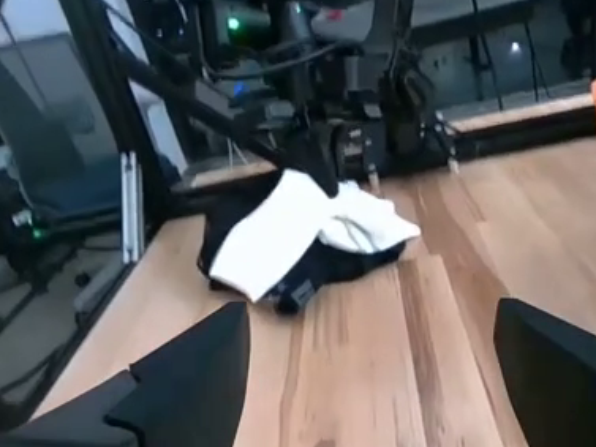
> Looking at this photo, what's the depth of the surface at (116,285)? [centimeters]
62.7 cm
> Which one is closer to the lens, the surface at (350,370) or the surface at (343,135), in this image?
the surface at (350,370)
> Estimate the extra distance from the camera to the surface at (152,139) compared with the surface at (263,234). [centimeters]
20.5 cm
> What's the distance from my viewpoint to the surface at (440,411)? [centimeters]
33.2 cm
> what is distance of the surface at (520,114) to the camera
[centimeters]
81.2 cm
